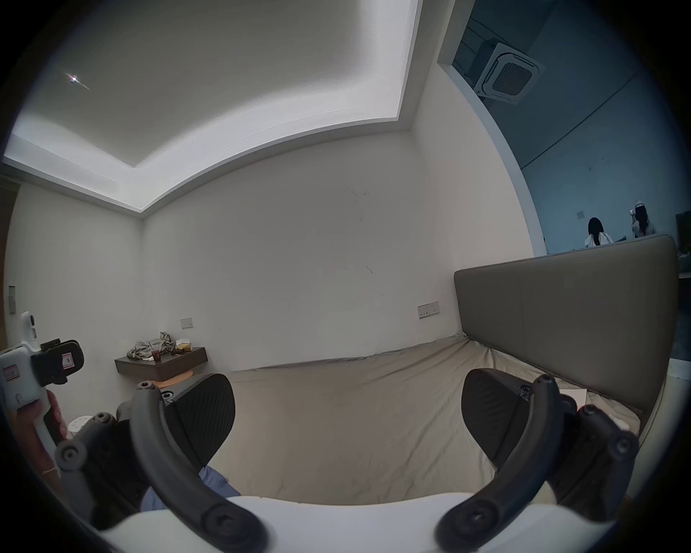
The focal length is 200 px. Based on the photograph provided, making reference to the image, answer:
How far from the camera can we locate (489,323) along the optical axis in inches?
39.52

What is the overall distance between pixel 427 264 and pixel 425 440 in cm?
123.9

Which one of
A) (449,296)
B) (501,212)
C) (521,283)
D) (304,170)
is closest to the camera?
(521,283)

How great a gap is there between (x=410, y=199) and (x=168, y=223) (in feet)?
8.158

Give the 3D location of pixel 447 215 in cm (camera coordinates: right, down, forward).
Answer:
(79.1, -47.2, 140.7)

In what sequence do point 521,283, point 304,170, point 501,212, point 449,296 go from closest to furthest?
point 521,283, point 501,212, point 449,296, point 304,170

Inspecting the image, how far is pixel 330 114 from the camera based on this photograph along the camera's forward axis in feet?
4.863

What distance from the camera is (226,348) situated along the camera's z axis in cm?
156.7

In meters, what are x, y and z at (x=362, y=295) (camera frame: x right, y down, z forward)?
(0.133, 0.138, 1.515)

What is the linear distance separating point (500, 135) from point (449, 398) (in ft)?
4.219

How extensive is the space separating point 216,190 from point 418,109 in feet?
6.512

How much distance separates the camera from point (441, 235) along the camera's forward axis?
4.905 ft

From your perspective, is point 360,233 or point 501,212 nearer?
point 501,212

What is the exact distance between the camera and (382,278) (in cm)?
151.2

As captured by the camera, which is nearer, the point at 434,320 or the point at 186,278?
the point at 434,320

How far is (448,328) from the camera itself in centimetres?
145.7

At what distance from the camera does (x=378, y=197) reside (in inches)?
60.72

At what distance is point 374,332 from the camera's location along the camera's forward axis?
1.496 metres

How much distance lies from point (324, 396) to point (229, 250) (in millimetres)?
1400

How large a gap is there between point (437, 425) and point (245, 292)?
1.590 m

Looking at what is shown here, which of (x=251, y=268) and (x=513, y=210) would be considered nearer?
(x=513, y=210)

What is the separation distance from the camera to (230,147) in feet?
5.150

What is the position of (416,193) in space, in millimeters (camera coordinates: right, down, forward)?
(585, -684, 1524)
